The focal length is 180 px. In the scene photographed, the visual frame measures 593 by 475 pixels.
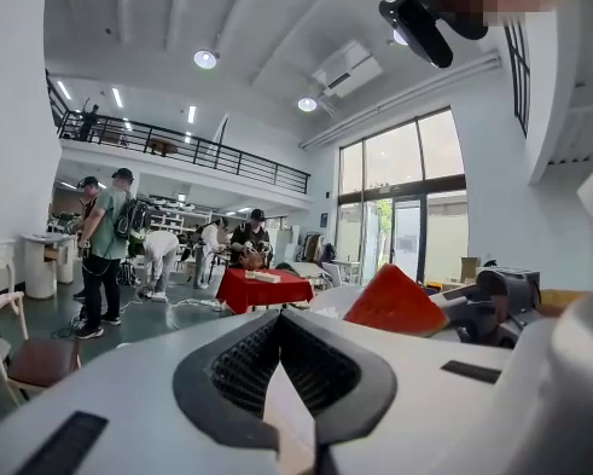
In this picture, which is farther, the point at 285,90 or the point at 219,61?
the point at 285,90

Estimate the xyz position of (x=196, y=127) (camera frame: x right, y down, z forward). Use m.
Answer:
(-2.927, -3.246, 4.365)

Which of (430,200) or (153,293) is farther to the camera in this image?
(430,200)

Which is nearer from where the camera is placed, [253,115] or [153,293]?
[153,293]

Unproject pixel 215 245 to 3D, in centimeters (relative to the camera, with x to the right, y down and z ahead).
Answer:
(-130.8, 15.5, 280.9)

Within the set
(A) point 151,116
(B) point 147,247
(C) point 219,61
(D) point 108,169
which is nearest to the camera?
(B) point 147,247

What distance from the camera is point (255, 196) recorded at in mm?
4116

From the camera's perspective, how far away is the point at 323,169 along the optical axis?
4.71 m

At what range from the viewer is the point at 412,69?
2604 millimetres

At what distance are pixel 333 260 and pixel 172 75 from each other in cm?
567.2

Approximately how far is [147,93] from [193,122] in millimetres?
1524

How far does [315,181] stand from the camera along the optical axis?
191.55 inches

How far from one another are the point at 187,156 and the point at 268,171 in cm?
200.3

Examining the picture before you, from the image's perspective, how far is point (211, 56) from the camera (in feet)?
6.73

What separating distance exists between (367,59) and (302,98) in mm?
1564

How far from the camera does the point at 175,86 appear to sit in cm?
280.3

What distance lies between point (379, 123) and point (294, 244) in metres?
3.59

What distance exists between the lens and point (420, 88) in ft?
8.47

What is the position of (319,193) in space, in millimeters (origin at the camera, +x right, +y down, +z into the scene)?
(616, -1138, 4753)

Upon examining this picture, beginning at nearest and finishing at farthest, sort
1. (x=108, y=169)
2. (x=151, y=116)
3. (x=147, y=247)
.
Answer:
(x=147, y=247) < (x=108, y=169) < (x=151, y=116)

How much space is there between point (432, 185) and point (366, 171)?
60.31 inches

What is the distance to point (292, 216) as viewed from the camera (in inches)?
213.40

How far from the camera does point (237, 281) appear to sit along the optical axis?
156.7 cm
